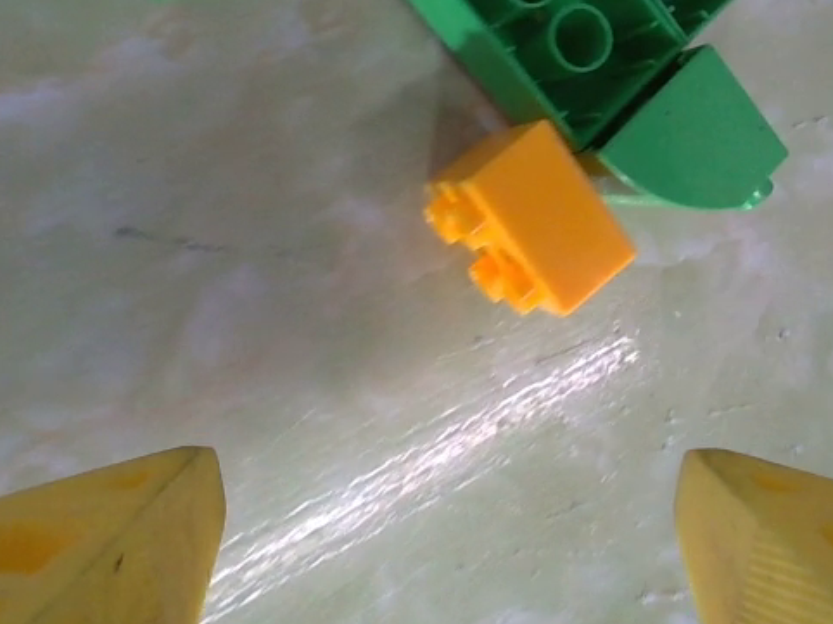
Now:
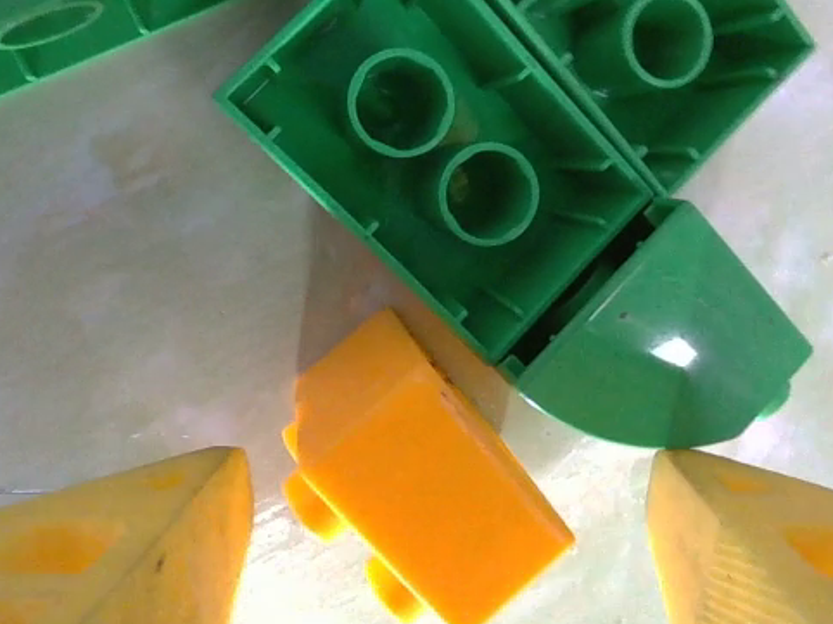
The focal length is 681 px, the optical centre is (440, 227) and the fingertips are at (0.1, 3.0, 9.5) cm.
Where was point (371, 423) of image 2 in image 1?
[510, 154]
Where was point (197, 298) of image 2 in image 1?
[362, 118]
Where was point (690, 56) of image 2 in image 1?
out of view
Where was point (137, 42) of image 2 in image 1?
out of view
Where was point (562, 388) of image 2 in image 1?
[629, 154]
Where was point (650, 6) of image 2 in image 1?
out of view
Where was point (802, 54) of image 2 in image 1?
out of view
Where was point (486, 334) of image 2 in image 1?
[578, 128]
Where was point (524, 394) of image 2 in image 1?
[605, 156]
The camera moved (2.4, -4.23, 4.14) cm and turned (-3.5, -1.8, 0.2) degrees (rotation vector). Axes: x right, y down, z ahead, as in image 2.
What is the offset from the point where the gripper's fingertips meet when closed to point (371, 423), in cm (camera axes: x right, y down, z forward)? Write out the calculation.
Match in image 1: (510, 154)
Lens distortion: small
With the camera's turn undone = (510, 154) rotated by (3.5, 1.8, -0.2) degrees = (532, 111)
Parallax in y = 111 − 423 = -312 px
Pixels from centre = 111 − 227 = -116 px
Depth = (focal length × move down − pixels from centre × move ahead) / parallax = (681 × (-4.23) − (-116) × 4.14) / (-312) = (-2880.63 − (-480.24)) / (-312) = -2400.39 / (-312) = 7.7 cm
Right of the camera = (x − centre x) × depth / focal length = (371 − 440) × 7.7 / 681 = -0.8 cm
Down from the camera = (y − centre y) × depth / focal length = (423 − 227) × 7.7 / 681 = 2.2 cm
Offset = (right, down, depth) − fingertips = (-0.8, 2.2, 7.7) − (0.1, 3.0, 9.5) = (-0.9, -0.8, -1.8) cm
If I closed now, would that point be between the fingertips? maybe
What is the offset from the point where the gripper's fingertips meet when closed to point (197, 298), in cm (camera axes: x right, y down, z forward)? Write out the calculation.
Match in image 1: (362, 118)
Lens distortion: small
With the camera's turn undone = (362, 118) rotated by (3.5, 1.8, -0.2) degrees = (382, 76)
Parallax in y = 76 − 298 = -222 px
Pixels from centre = 76 − 227 = -151 px
Depth = (focal length × move down − pixels from centre × move ahead) / parallax = (681 × (-4.23) − (-151) × 4.14) / (-222) = (-2880.63 − (-625.14)) / (-222) = -2255.49 / (-222) = 10.2 cm
Right of the camera = (x − centre x) × depth / focal length = (197 − 440) × 10.2 / 681 = -3.6 cm
Down from the camera = (y − centre y) × depth / focal length = (298 − 227) × 10.2 / 681 = 1.1 cm
Offset = (right, down, depth) − fingertips = (-3.6, 1.1, 10.2) − (0.1, 3.0, 9.5) = (-3.7, -1.9, 0.7) cm
If I closed now, would that point be between the fingertips? maybe
